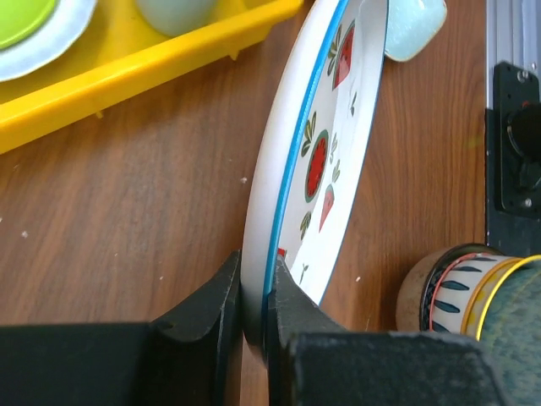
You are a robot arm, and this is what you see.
Input: Please identify which of the surface at (131,167) and the surface at (469,189) is nearest the camera.
Output: the surface at (131,167)
Input: What's the extra depth of the surface at (478,185) beyond the surface at (399,312) (cm)?
Output: about 10.4 centimetres
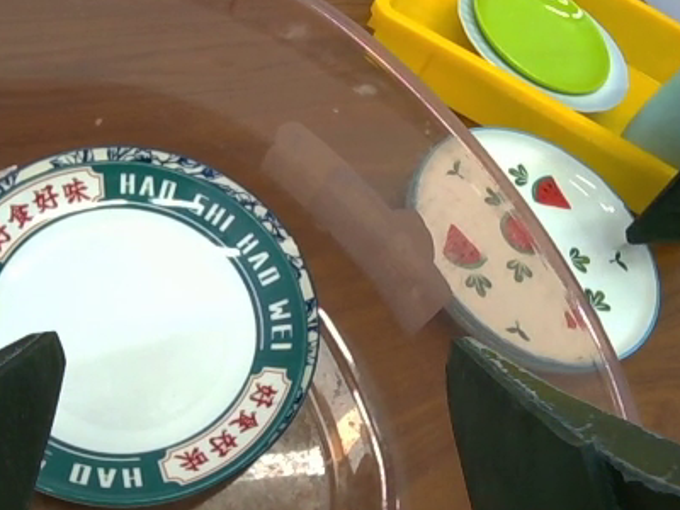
Input: Please identify which of the surface at (46,478) and the surface at (266,334) is nearest the camera.
Output: the surface at (46,478)
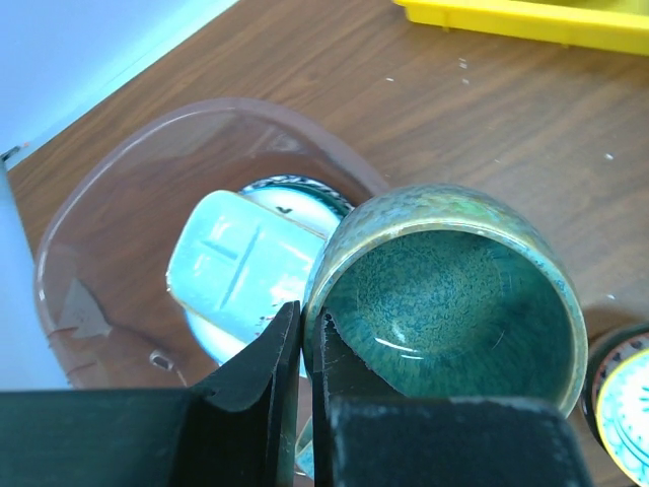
Input: Please identify which of the surface at (463,350) and the surface at (119,347) is nearest the camera.
Output: the surface at (463,350)
